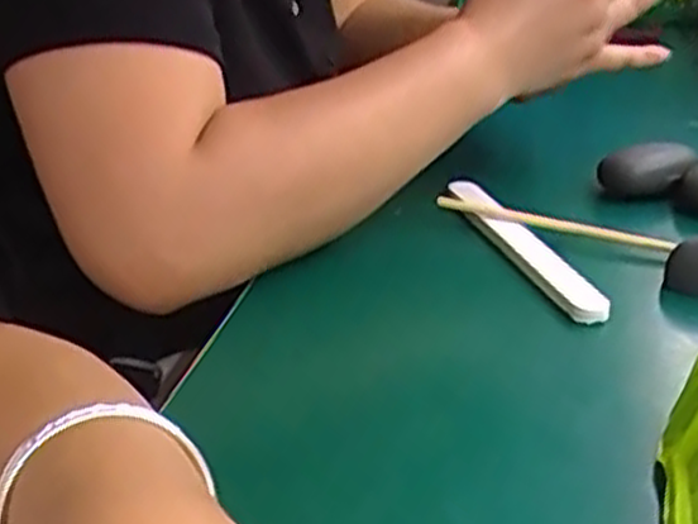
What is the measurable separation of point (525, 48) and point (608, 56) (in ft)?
0.400

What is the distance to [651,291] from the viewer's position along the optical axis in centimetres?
48.6

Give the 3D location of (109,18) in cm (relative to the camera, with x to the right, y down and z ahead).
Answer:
(-12.0, -12.2, 48.1)

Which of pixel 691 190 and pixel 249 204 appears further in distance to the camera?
pixel 691 190

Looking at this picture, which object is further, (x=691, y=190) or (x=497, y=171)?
(x=497, y=171)

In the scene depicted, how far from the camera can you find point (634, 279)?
19.88 inches

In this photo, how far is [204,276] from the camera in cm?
45.4

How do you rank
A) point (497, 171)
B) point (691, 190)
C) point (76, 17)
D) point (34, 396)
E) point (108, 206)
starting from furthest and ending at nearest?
point (497, 171)
point (691, 190)
point (76, 17)
point (108, 206)
point (34, 396)

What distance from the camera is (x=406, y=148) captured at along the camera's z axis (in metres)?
0.489

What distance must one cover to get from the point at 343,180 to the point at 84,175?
122 mm

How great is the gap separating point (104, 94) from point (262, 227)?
94mm

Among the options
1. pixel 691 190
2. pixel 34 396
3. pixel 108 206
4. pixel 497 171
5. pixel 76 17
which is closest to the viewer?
pixel 34 396

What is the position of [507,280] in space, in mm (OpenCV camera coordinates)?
(84, 10, 511)

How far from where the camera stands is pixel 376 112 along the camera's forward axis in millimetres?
490

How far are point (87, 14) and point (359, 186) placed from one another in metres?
0.163

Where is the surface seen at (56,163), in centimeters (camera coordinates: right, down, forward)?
(-13.8, -4.6, 45.3)

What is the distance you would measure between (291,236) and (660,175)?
0.249 meters

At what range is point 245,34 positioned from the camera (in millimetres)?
616

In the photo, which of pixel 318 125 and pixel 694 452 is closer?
pixel 694 452

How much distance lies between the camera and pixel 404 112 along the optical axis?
0.500m

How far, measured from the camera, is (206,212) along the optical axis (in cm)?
44.0

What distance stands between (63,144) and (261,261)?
107 millimetres

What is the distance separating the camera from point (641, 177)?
0.592 meters
